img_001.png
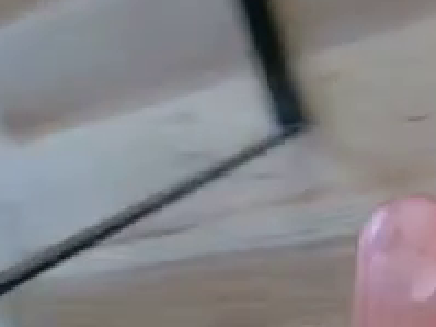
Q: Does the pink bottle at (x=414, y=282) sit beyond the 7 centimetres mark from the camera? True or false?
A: true
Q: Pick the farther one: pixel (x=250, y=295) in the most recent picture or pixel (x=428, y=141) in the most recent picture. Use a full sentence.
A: Comparing pixel (x=428, y=141) in the most recent picture and pixel (x=250, y=295) in the most recent picture, the more distant object is pixel (x=250, y=295) in the most recent picture.
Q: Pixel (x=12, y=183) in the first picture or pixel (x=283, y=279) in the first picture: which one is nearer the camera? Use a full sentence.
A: Between pixel (x=12, y=183) in the first picture and pixel (x=283, y=279) in the first picture, the one more in the foreground is pixel (x=283, y=279) in the first picture.
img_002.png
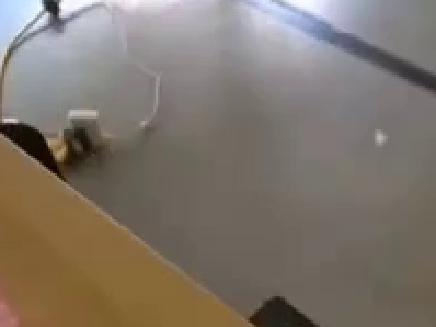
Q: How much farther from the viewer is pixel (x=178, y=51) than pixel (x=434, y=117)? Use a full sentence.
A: Relative to pixel (x=434, y=117), pixel (x=178, y=51) is further back by 35.3 centimetres.
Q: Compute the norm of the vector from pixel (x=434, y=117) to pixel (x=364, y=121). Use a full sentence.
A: Measured point to point, pixel (x=434, y=117) and pixel (x=364, y=121) are 19.6 centimetres apart.
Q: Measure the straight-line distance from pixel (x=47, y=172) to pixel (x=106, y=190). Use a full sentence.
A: Going straight from pixel (x=47, y=172) to pixel (x=106, y=190) covers 142.5 centimetres.
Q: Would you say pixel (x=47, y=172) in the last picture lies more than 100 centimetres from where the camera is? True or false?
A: false
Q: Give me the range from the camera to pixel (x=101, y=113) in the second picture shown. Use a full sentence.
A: The depth of pixel (x=101, y=113) in the second picture shown is 208.2 centimetres.
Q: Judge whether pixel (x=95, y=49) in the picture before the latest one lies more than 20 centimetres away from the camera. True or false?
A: true
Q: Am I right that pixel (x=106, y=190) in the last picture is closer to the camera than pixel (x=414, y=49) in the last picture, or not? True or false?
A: true
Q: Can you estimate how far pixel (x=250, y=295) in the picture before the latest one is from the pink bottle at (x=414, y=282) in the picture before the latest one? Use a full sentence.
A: The distance from the pink bottle at (x=414, y=282) in the picture before the latest one to pixel (x=250, y=295) in the picture before the latest one is 16.0 centimetres.
